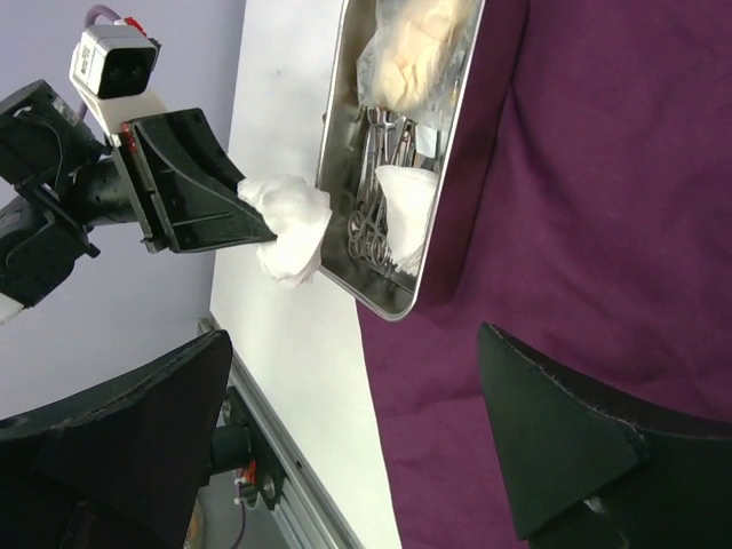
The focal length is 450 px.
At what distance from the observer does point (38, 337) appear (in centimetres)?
71.4

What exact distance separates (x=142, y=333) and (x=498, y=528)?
2.334ft

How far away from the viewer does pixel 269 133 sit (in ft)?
1.933

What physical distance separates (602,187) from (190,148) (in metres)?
0.279

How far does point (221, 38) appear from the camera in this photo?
2.192 feet

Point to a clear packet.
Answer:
(418, 50)

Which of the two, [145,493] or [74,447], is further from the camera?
[145,493]

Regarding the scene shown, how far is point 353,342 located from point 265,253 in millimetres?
150

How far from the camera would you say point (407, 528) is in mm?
366

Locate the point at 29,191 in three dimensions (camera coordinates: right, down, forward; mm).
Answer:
(-264, -67, 348)

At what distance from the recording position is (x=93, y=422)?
75 millimetres

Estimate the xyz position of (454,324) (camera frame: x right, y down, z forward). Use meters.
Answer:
(0.062, 0.033, 0.325)

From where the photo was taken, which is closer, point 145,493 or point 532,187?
point 145,493

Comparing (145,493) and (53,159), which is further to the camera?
(53,159)

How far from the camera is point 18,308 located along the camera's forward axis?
0.372 m

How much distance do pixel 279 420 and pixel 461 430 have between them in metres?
0.323

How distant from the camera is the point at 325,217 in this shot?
307 mm

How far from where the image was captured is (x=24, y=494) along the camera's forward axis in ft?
0.198
